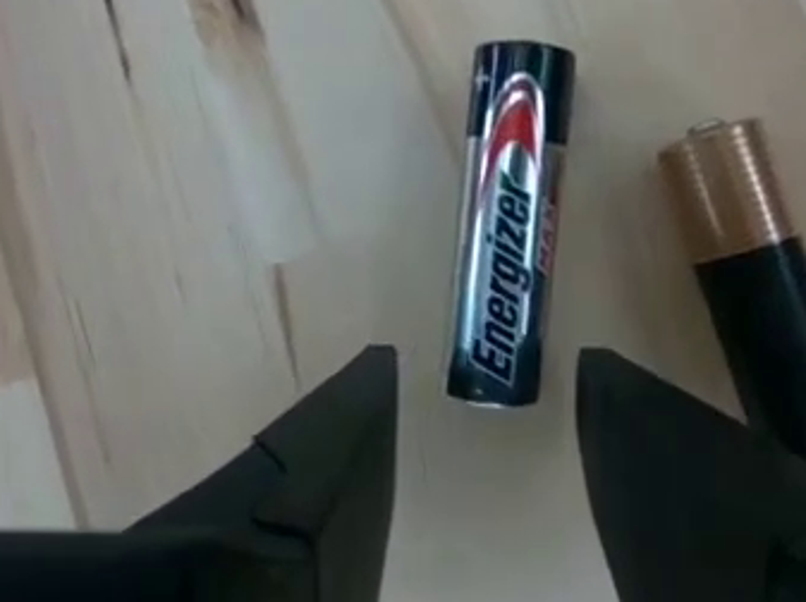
Prompt: Image-space vertical direction needed to move the Energizer battery at pixel x=522, y=70 onto the copper-and-black battery at pixel x=747, y=249: up or down?
Response: down

Prompt: In the picture, would the copper-and-black battery at pixel x=747, y=249 be moved right or left to get to the Energizer battery at pixel x=522, y=70?
Response: left

Prompt: Please say whether the Energizer battery at pixel x=522, y=70 is too wide for gripper fingers that open to 0.03 metres.
Response: no

